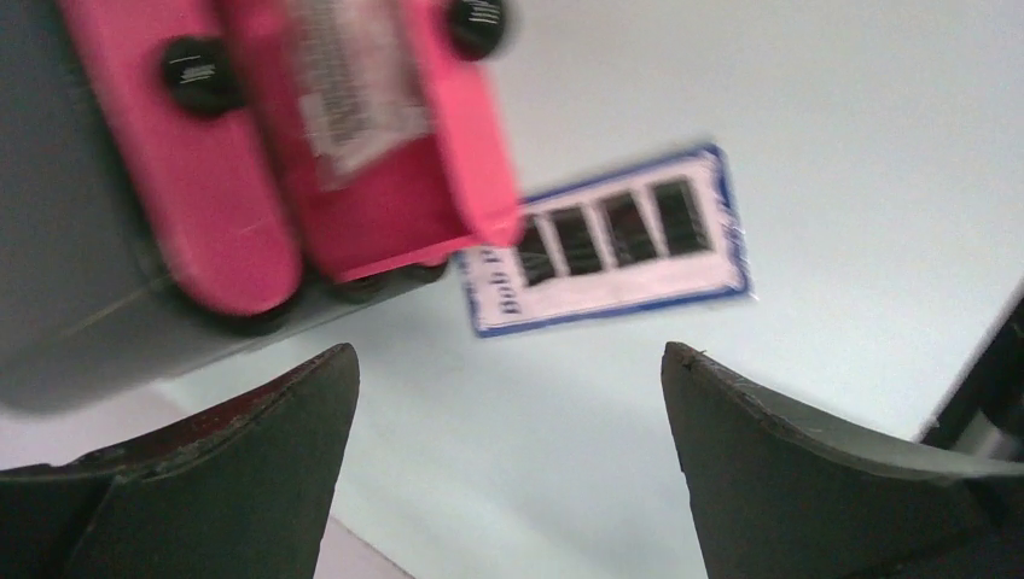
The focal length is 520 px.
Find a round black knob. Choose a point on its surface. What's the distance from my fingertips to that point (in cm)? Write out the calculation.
Where the fingertips would meet: pixel (509, 353), depth ≈ 14.9 cm
Round black knob: pixel (201, 81), depth ≈ 18.8 cm
Ahead = object depth − fingertip depth = 18.8 − 14.9 = 3.9 cm
Right of the fingertips ≈ -11.3 cm
Down from the fingertips ≈ -9.4 cm
Straight-line distance = √(ahead² + right² + down²) = √(3.9² + (-11.3)² + (-9.4)²) = 15.2 cm
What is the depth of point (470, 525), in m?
0.382
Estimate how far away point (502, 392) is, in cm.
34.6
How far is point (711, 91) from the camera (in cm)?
25.6
